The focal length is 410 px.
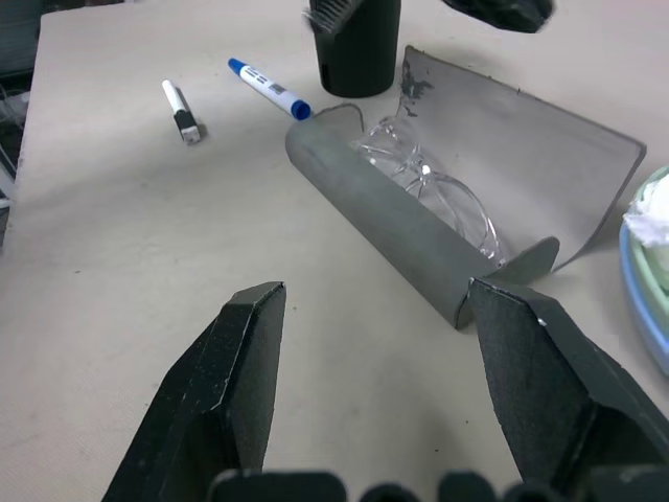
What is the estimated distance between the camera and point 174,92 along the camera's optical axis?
0.277m

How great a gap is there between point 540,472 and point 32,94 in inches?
14.74

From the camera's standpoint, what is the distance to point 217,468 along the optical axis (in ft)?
0.197

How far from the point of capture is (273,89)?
0.257 meters

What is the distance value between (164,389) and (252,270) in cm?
10.4

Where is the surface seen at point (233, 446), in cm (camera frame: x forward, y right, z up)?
(6.1, -1.4, -2.9)

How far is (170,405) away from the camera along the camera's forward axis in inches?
2.31

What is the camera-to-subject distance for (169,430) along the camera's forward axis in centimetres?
5.5

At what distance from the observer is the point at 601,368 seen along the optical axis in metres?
0.061

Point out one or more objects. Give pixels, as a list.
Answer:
- cup (358, 47)
- open case (418, 235)

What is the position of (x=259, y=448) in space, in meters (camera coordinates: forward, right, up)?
(0.072, -0.012, -0.035)

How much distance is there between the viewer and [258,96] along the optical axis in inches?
10.72

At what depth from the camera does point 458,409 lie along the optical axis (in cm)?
8.7

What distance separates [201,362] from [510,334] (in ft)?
0.185

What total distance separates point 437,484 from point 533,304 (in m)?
0.038

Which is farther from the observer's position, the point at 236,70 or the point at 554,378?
the point at 236,70

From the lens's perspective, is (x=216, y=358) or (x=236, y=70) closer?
(x=216, y=358)

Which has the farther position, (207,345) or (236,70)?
(236,70)
